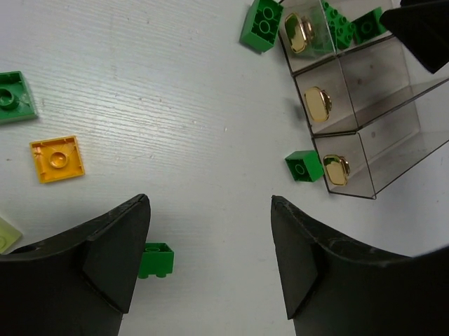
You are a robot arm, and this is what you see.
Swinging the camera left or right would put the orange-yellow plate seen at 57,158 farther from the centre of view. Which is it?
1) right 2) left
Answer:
1) right
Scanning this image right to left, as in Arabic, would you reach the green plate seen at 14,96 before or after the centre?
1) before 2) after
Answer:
2) after
